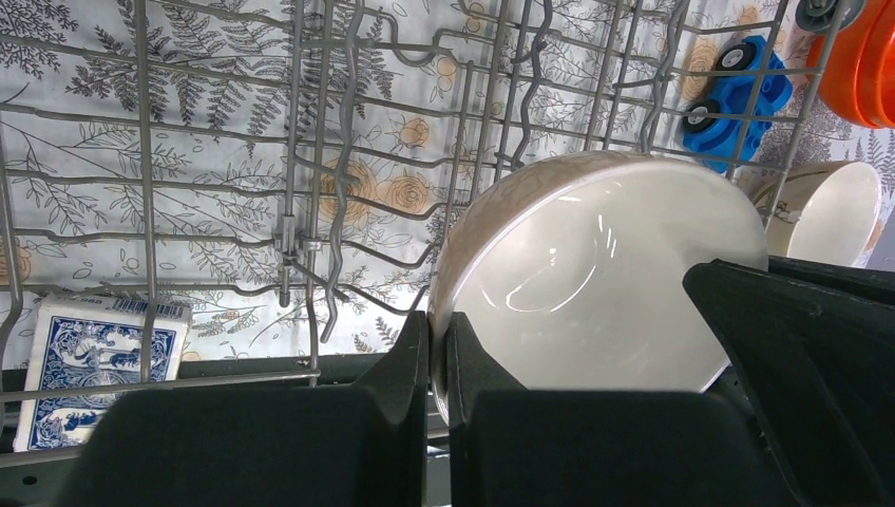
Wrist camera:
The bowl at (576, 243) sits 6.6 centimeters from the gripper's fingertips.
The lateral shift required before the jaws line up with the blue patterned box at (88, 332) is 18.5 centimeters to the left.
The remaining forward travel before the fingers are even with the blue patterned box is 3.8 centimeters.
